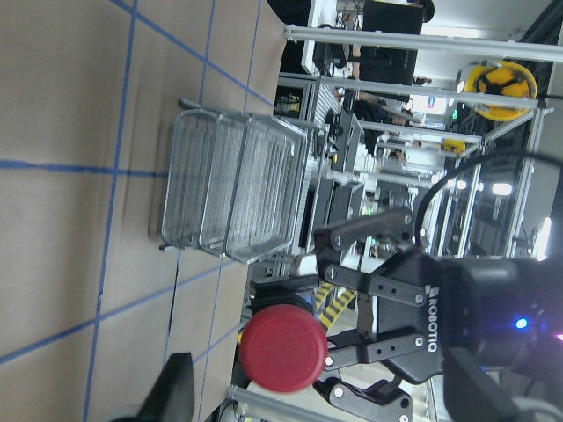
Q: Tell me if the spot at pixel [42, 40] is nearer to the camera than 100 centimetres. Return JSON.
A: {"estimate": true}
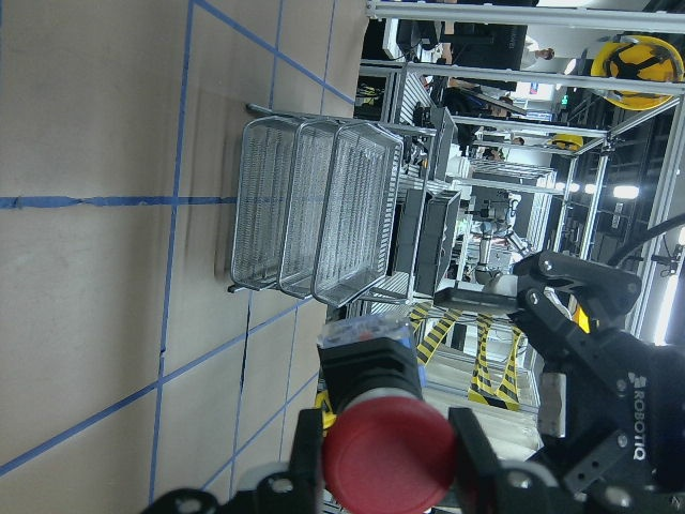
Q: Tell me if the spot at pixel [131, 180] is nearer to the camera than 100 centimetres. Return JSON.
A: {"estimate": true}
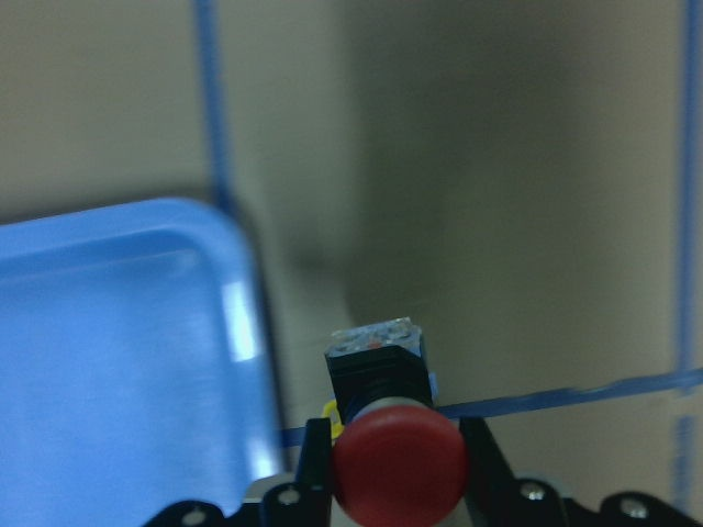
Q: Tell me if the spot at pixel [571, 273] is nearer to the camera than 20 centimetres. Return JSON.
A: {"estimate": false}
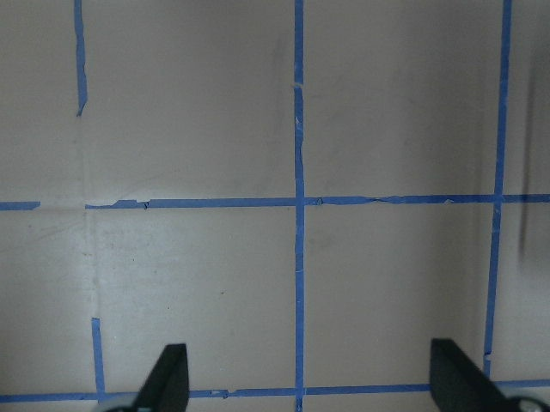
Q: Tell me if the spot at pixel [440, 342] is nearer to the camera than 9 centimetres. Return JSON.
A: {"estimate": false}
